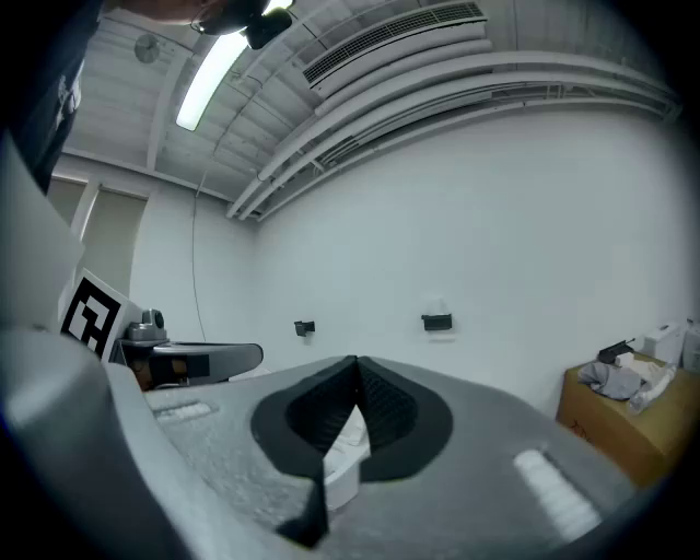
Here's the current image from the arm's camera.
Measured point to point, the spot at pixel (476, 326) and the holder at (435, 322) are 24.6cm apart.
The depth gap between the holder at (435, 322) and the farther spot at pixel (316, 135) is 17.4cm.
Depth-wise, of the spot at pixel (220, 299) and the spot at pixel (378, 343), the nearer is the spot at pixel (378, 343).
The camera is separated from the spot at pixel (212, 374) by 10.4cm.
